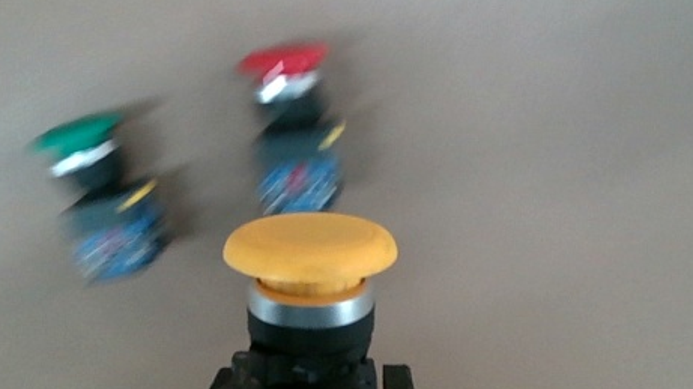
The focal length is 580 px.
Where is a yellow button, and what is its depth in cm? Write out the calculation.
Position in the image: (311, 253)
Endpoints: (224, 258), (396, 251)
Size in the image = sqrt((396 - 224)^2 + (258 - 251)^2) = 172 px
Real size: about 4.0 cm
Depth = focal length * real size / size in the image = 580 * 4.0 / 172 = 13.5 cm
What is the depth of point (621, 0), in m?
0.278
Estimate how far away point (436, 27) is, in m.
0.285
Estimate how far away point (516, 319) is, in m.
0.333
